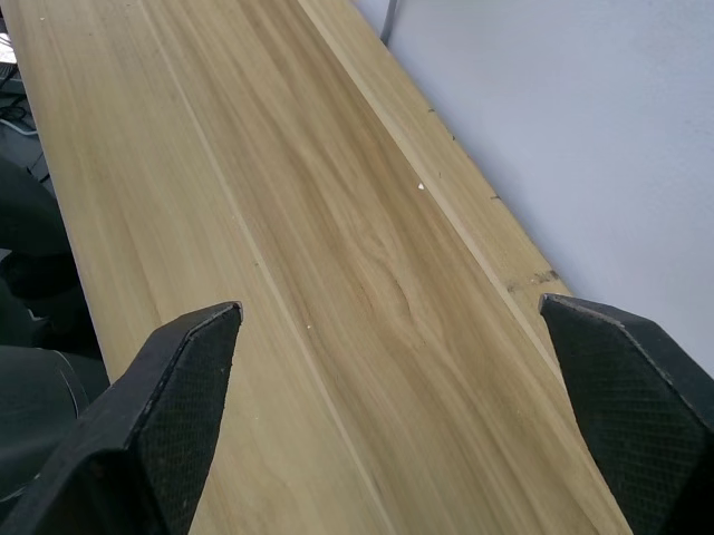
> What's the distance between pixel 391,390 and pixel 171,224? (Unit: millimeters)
The straight-line distance between pixel 391,390 and pixel 171,224 is 176mm.
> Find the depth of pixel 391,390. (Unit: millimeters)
The scene depth at pixel 391,390 is 259mm.
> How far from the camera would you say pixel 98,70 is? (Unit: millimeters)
From the viewpoint of this photo, pixel 98,70 is 331mm away.
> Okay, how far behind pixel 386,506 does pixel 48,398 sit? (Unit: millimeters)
From the viewpoint, pixel 48,398 is farther than pixel 386,506 by approximately 47mm.
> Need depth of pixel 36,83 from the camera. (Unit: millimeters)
Looking through the camera, pixel 36,83 is about 318mm away.
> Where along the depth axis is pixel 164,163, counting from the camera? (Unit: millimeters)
Pixel 164,163 is at a depth of 304mm.
